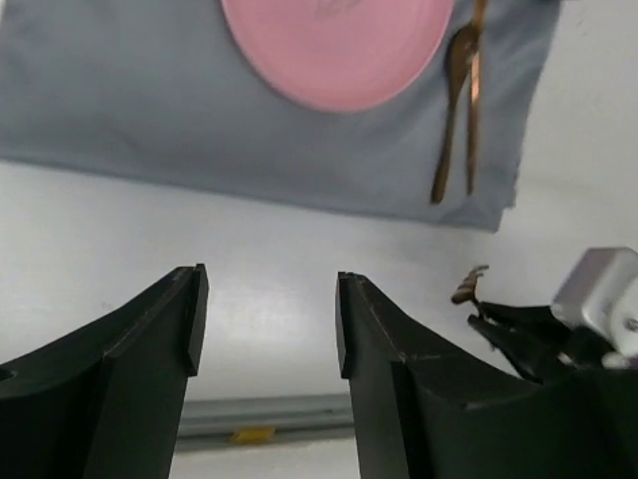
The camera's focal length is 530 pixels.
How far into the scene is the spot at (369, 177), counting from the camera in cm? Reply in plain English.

About 45.6 cm from the camera.

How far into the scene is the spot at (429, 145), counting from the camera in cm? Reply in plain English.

About 47.7 cm from the camera.

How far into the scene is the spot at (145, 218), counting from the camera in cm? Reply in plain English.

About 39.0 cm from the camera.

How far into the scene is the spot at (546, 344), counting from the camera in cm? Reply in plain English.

About 32.0 cm from the camera.

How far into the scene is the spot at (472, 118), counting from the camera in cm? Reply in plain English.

About 48.9 cm from the camera.

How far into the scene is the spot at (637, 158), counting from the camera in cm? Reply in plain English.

About 63.5 cm from the camera.

